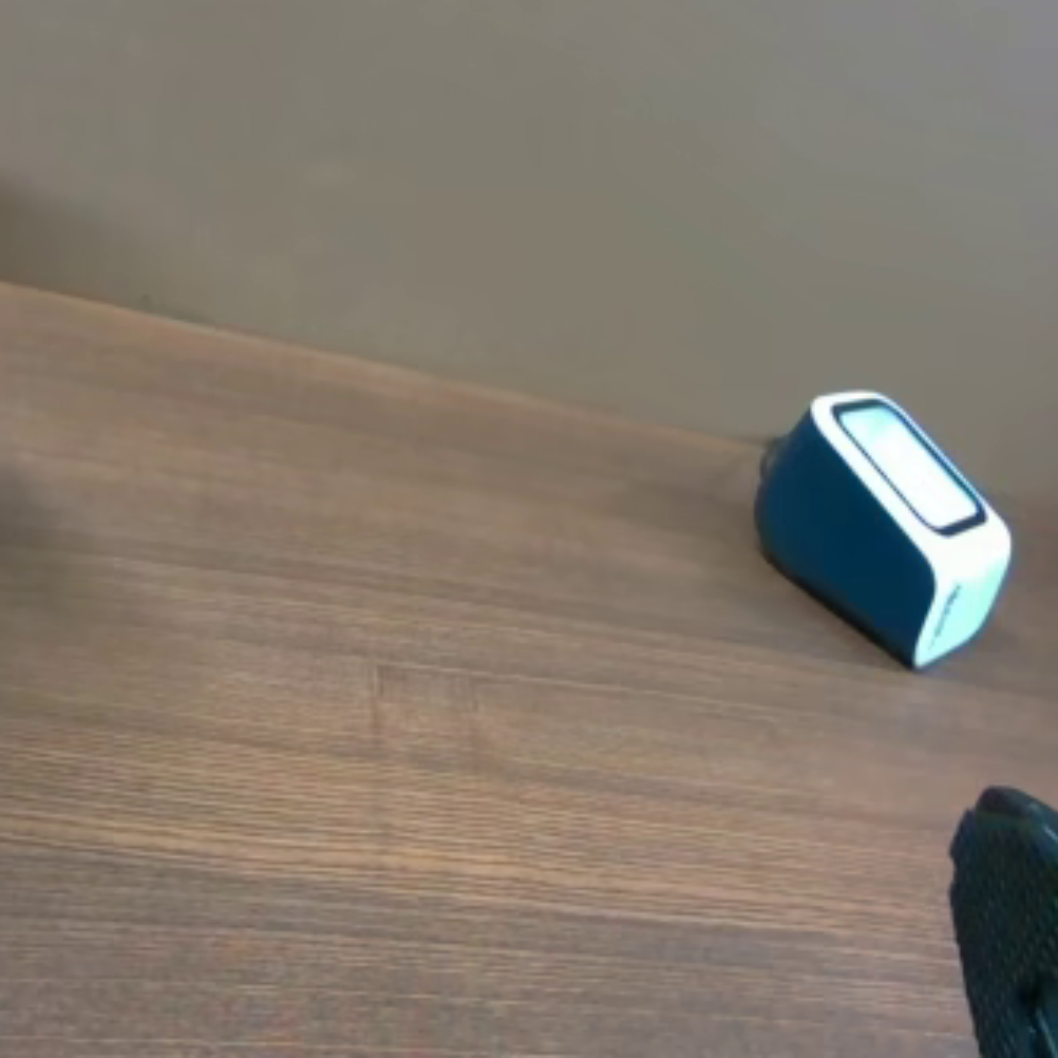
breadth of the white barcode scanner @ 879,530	131 mm.
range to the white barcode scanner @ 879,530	484 mm.
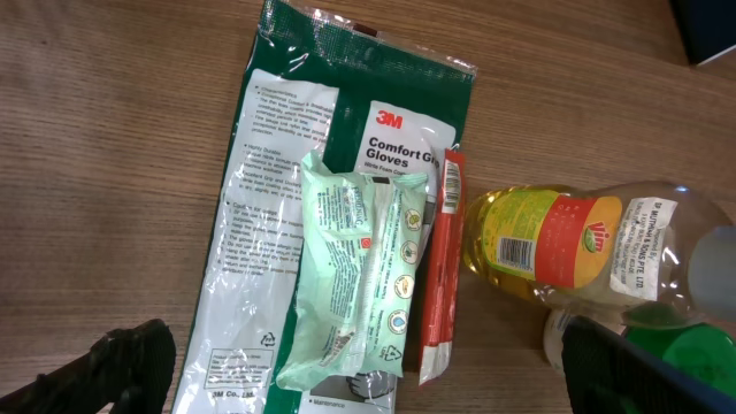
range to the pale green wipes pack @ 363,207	195 mm.
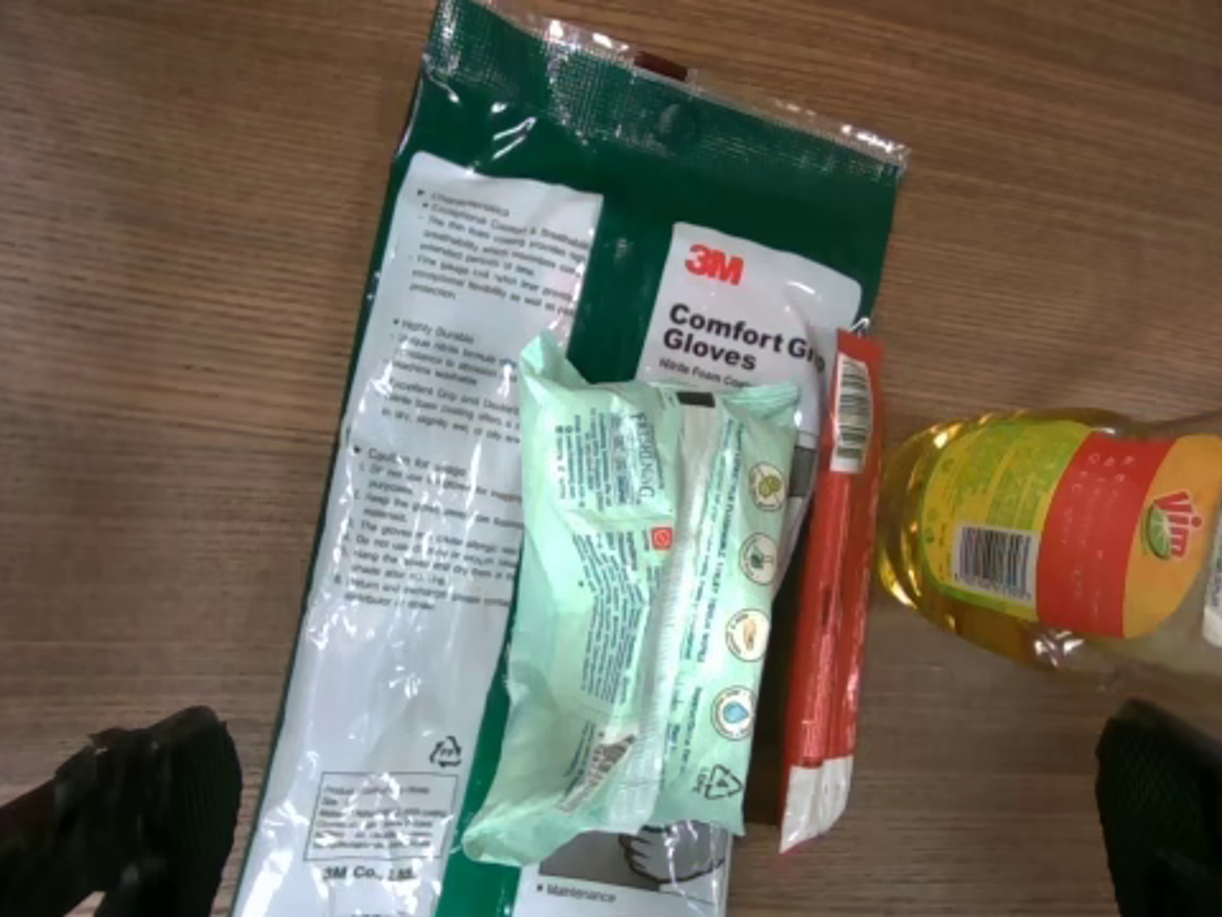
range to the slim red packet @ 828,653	230 mm.
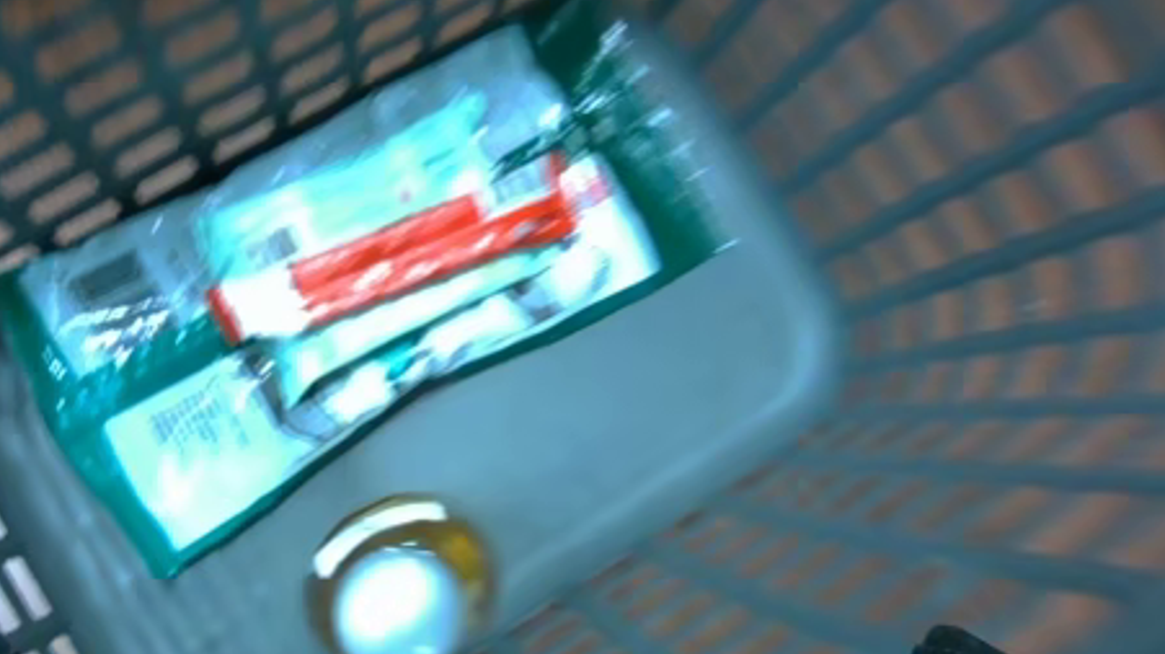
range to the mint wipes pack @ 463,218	344 mm.
